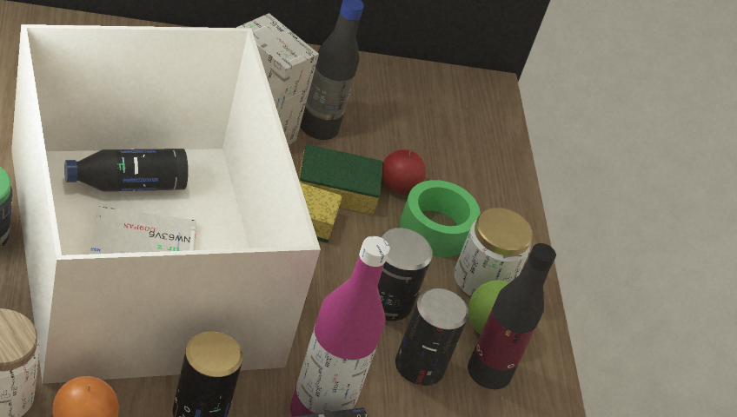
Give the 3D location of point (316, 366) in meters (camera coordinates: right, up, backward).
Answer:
(-0.060, -0.183, -1.670)

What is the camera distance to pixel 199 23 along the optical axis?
88.42 inches

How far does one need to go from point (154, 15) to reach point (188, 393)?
0.778 metres

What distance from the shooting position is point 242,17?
2.242m

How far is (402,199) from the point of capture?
207.5 cm

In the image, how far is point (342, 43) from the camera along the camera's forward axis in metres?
2.016

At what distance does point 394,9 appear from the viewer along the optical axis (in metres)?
2.248

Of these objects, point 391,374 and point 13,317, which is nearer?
point 13,317

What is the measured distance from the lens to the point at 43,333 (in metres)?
1.688

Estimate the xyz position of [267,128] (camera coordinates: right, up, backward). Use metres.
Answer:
(-0.129, 0.103, -1.834)

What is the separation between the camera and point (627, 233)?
318.4 centimetres

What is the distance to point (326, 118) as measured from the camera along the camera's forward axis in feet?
6.878

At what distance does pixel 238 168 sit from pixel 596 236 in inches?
53.68

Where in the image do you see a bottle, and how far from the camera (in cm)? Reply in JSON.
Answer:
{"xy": [512, 322], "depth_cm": 177.2}

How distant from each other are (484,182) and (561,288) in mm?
925

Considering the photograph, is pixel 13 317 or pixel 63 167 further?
pixel 63 167

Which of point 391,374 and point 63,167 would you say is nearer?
point 391,374

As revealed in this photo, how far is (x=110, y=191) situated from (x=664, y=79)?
2026mm
